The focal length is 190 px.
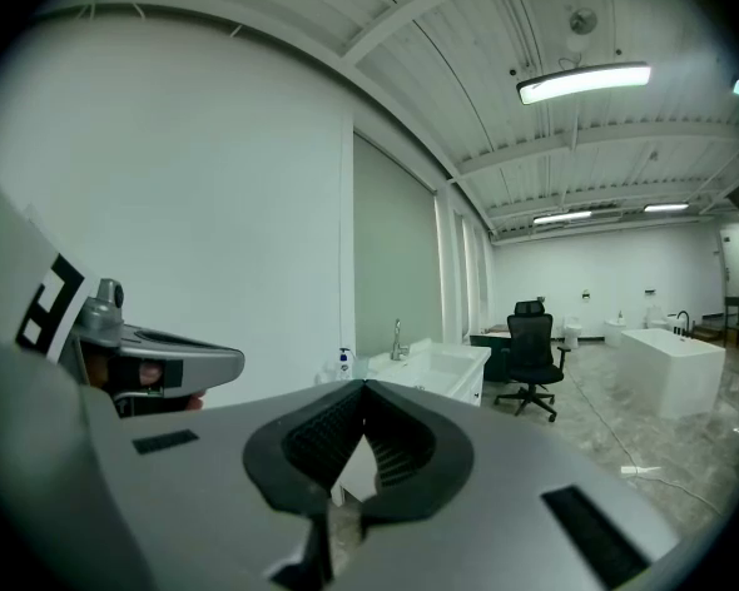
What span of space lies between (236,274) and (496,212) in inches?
163.79

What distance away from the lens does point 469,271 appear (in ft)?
9.239

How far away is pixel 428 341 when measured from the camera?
4.708ft

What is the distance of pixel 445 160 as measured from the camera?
175.1 centimetres

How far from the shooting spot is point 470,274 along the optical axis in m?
2.808

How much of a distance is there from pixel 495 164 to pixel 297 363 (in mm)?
2734

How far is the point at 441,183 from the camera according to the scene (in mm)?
2087

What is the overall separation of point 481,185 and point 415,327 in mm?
2526

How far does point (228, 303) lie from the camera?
1.823 feet

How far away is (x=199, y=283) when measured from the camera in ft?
1.605

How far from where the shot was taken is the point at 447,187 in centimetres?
214.0

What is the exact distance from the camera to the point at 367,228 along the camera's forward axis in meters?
1.312

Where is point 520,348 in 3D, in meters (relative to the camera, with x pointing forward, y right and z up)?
(1.697, 1.632, -0.588)

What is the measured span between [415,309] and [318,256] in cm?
115.8

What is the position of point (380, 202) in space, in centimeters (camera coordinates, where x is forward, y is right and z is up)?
(142.9, 8.6, 75.6)

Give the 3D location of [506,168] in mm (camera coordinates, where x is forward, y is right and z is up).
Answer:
(1939, 1883, 1728)

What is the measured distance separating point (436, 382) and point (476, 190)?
3.052 m

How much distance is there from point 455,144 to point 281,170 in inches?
81.79

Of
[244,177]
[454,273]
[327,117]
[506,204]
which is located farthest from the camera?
[506,204]

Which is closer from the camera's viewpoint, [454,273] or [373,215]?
[373,215]

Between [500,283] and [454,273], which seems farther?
[500,283]

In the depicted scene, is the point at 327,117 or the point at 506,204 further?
the point at 506,204

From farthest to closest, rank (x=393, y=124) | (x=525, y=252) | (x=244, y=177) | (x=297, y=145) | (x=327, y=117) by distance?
(x=525, y=252)
(x=393, y=124)
(x=327, y=117)
(x=297, y=145)
(x=244, y=177)
